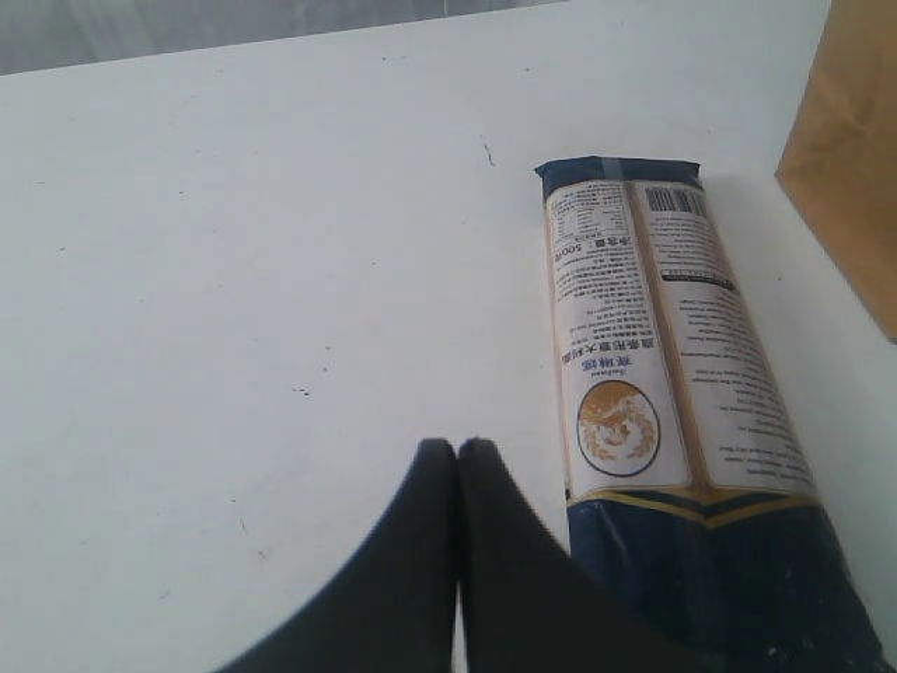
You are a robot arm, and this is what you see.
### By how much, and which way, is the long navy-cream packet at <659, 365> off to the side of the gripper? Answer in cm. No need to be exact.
right by 8 cm

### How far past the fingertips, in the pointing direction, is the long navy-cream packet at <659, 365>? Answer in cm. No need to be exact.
14 cm

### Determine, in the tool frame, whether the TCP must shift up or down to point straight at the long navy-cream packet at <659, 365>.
down

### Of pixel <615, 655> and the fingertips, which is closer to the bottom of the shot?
pixel <615, 655>

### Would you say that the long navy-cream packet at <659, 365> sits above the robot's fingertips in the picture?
yes

